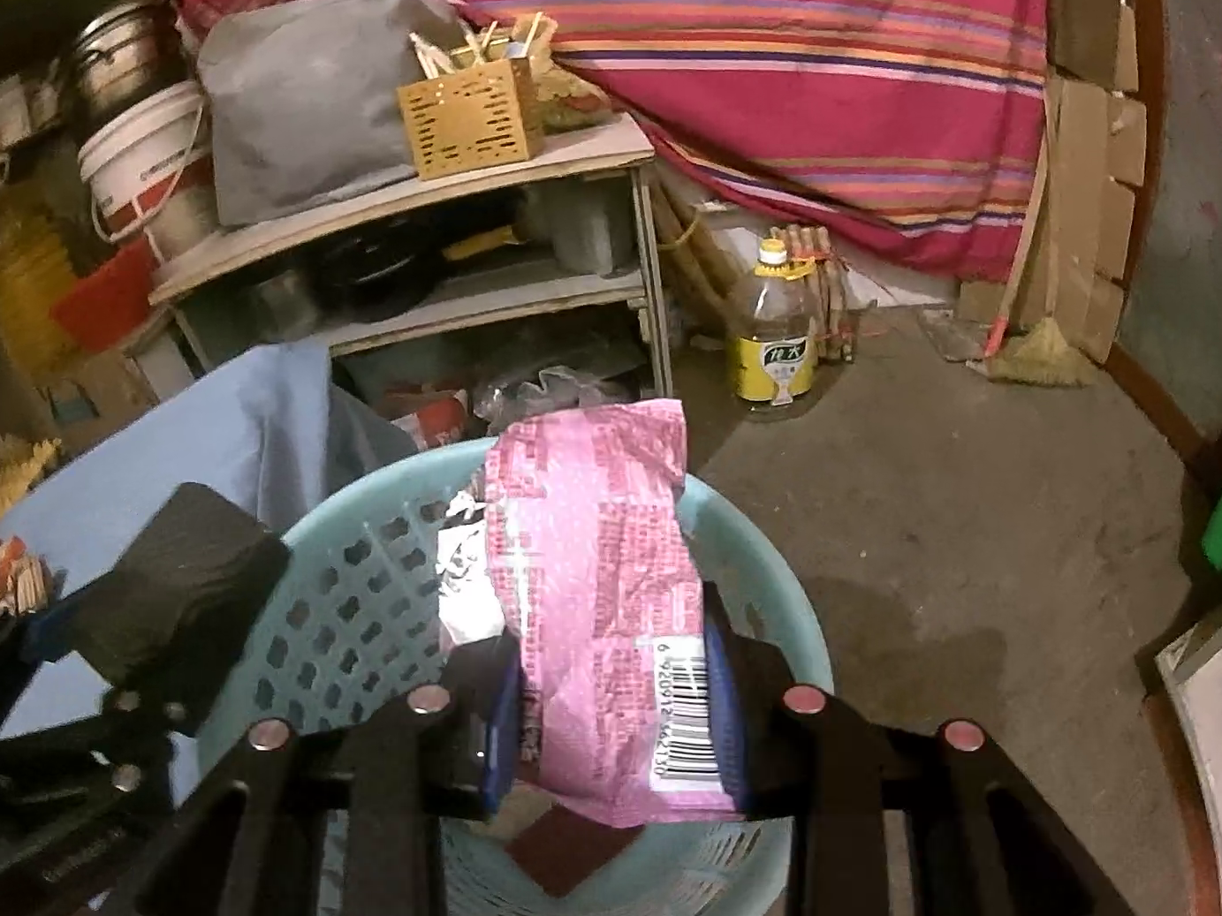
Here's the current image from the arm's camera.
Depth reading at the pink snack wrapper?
98 mm
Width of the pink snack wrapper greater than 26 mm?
yes
